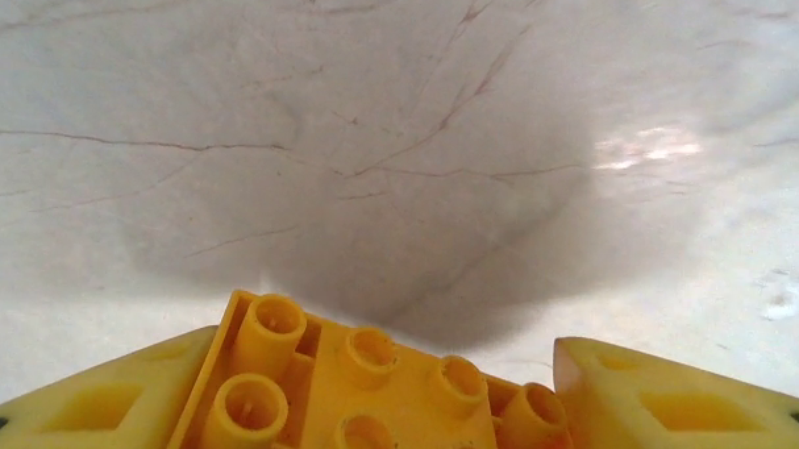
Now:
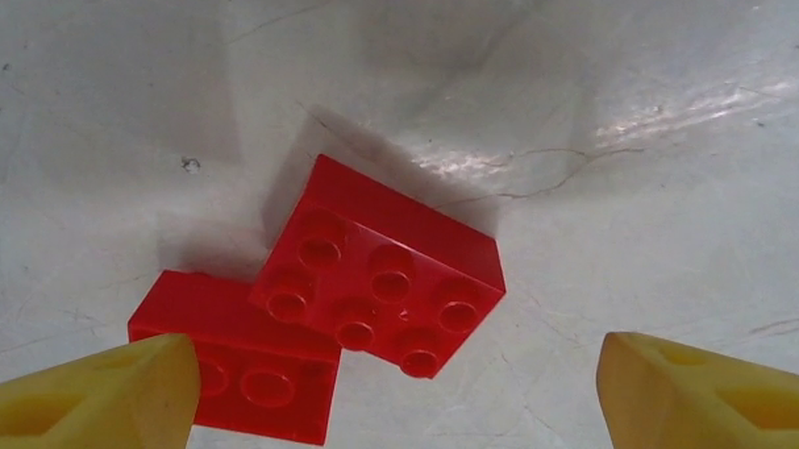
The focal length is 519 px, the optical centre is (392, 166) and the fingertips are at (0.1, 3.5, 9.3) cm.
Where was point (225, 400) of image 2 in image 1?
out of view
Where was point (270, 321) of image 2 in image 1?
out of view
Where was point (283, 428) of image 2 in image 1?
out of view
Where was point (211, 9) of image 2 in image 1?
[171, 226]
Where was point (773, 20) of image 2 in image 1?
[739, 263]
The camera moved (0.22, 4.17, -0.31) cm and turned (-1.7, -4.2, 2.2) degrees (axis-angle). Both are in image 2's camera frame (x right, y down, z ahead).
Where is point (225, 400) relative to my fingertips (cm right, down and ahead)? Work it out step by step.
In image 1: out of view, so can't triangulate
Depth ~ 12.3 cm
Right of the camera = (x - centre x) * depth / focal length = (225 - 392) * 12.3 / 519 = -4.0 cm
Down from the camera = (y - centre y) * depth / focal length = (400 - 166) * 12.3 / 519 = 5.5 cm
Offset = (right, down, depth) - fingertips = (-4.0, 5.5, 12.3) - (0.1, 3.5, 9.3) = (-4.1, 2.0, 3.0) cm
Between the fingers? no
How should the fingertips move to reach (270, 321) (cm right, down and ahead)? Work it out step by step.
In image 1: out of view, so can't triangulate
Depth ~ 11.7 cm
Right of the camera = (x - centre x) * depth / focal length = (270 - 392) * 11.7 / 519 = -2.8 cm
Down from the camera = (y - centre y) * depth / focal length = (321 - 166) * 11.7 / 519 = 3.5 cm
Offset = (right, down, depth) - fingertips = (-2.8, 3.5, 11.7) - (0.1, 3.5, 9.3) = (-2.9, 0.0, 2.4) cm
Between the fingers? no
